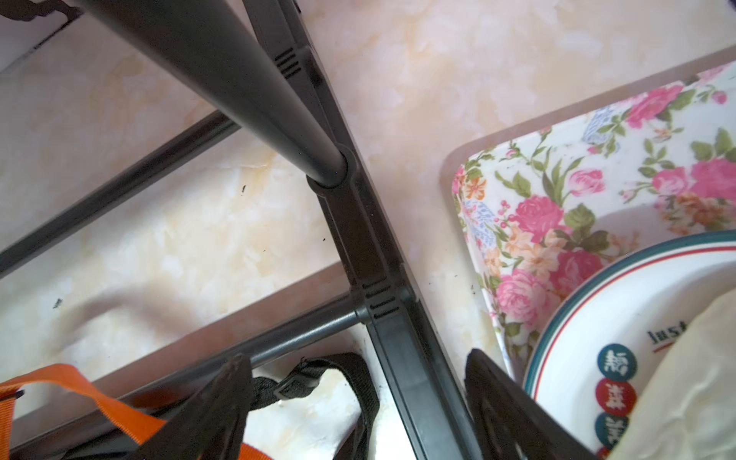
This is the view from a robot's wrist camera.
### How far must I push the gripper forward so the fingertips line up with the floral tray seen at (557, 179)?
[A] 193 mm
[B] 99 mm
[B] 99 mm

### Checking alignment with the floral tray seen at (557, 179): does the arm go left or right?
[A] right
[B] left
[A] right

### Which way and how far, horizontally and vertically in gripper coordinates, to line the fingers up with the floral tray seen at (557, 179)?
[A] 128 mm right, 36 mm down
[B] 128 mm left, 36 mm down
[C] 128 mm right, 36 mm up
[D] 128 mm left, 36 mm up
[C] 128 mm right, 36 mm up

